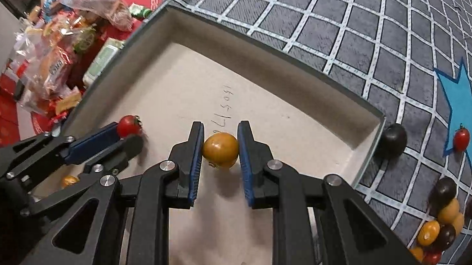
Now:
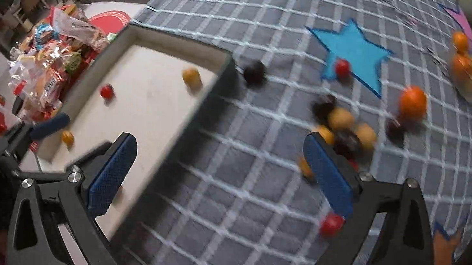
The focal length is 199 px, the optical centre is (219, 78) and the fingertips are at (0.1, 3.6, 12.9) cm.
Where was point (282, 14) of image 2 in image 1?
[406, 37]
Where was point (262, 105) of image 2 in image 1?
[388, 190]
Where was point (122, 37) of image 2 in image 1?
[156, 25]
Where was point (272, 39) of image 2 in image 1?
[401, 78]
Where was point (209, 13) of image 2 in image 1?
[303, 7]
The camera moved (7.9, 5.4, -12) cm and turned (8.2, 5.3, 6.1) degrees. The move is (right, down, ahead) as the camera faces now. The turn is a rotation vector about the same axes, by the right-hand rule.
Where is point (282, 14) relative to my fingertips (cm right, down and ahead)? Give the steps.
In image 1: (406, 37)
Lens distortion: too large to triangulate
Depth by eye ≈ 27.6 cm
Right of the camera ≈ 9.5 cm
Down from the camera ≈ -9.5 cm
Offset = (right, down, depth) − fingertips = (9.5, -9.5, 27.6) − (0.1, 3.6, 12.9) = (9.4, -13.1, 14.7) cm
Between the fingers? no
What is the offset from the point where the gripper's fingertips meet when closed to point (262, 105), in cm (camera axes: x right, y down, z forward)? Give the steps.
In image 1: (388, 190)
Lens distortion: too large to triangulate
Depth by eye ≈ 20.6 cm
Right of the camera ≈ 4.6 cm
Down from the camera ≈ 2.9 cm
Offset = (right, down, depth) − fingertips = (4.6, 2.9, 20.6) − (0.1, 3.6, 12.9) = (4.5, -0.7, 7.7) cm
Between the fingers? no
